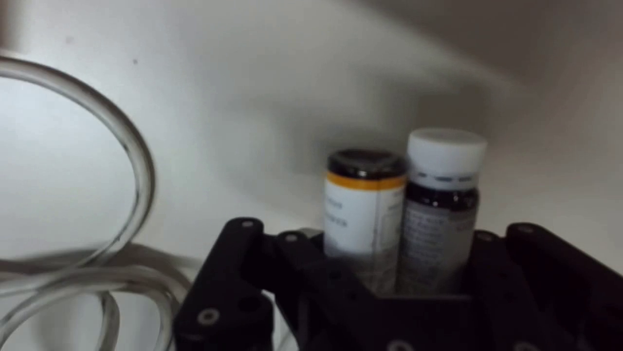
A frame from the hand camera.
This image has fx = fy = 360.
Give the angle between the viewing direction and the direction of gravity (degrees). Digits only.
25
